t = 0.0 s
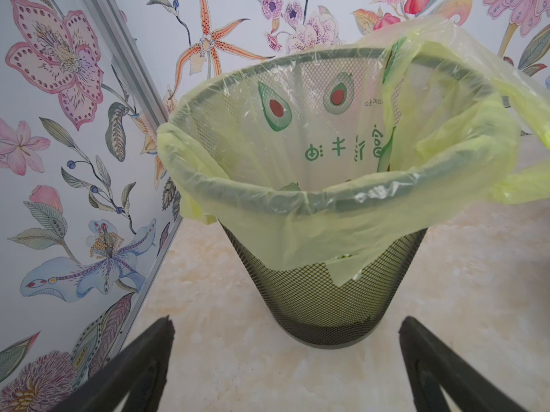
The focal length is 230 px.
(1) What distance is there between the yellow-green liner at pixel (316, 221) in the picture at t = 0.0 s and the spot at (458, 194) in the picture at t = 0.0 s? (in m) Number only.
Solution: 0.074
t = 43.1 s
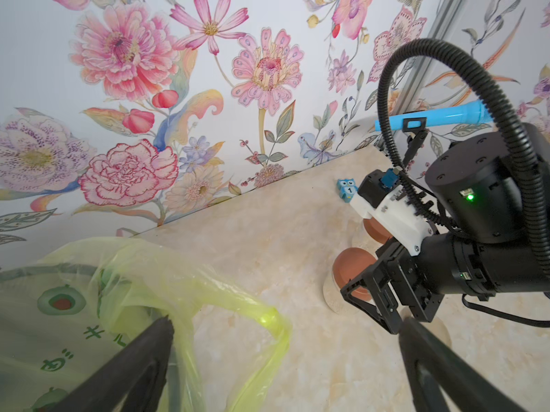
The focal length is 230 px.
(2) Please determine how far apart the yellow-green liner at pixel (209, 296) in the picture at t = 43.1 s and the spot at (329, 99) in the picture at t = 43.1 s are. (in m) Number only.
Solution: 0.501
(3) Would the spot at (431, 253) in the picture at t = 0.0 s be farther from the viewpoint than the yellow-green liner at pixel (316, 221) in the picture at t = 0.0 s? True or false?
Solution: true
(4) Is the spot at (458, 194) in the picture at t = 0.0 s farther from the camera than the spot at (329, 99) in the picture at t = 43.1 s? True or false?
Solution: false
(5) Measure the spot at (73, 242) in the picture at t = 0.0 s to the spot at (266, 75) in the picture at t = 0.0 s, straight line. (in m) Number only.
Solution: 0.364
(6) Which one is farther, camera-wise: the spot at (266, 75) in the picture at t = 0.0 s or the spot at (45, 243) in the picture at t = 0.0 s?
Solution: spot at (45, 243) in the picture at t = 0.0 s
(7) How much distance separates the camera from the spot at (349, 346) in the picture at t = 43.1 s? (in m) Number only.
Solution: 0.419
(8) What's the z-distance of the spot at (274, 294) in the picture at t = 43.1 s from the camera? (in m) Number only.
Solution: 0.467
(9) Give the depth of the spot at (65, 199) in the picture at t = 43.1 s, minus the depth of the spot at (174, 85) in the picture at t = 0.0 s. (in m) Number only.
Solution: -0.109
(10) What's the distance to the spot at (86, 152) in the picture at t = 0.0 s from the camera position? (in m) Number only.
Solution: 0.393
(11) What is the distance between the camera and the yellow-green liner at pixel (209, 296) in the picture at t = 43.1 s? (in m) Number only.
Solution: 0.216
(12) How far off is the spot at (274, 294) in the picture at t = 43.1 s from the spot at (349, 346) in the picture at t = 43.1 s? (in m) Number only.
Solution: 0.162
